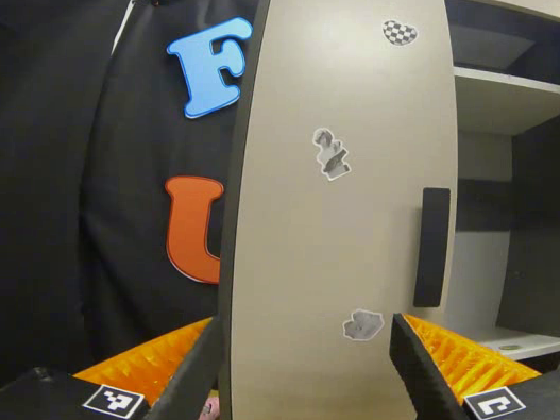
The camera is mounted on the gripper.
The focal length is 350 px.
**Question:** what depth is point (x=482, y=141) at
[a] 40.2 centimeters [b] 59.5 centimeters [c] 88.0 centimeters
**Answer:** b

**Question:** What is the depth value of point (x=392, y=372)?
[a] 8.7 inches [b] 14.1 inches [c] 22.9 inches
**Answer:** b

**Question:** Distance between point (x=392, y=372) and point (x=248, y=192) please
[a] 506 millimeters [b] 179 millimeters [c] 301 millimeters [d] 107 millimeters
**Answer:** c

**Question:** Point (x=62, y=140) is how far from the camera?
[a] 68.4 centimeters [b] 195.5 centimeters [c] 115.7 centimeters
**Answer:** a

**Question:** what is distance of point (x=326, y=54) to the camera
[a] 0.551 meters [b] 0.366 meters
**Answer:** b

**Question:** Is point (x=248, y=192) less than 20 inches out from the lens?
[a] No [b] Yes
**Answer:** b

